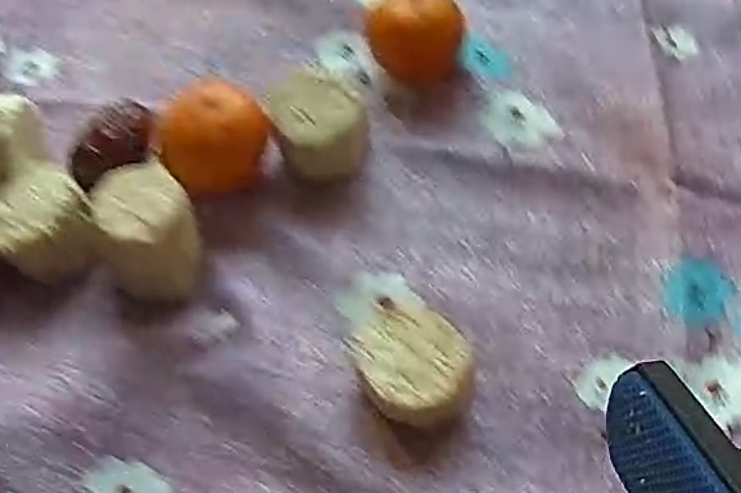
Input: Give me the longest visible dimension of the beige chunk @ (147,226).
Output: 1.5 inches
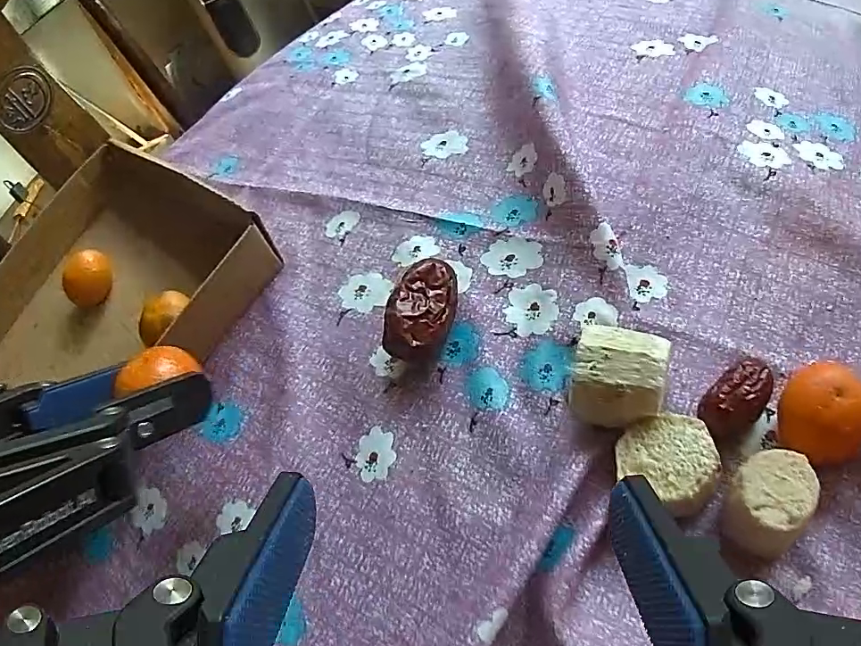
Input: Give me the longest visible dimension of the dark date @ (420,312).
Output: 1.7 inches
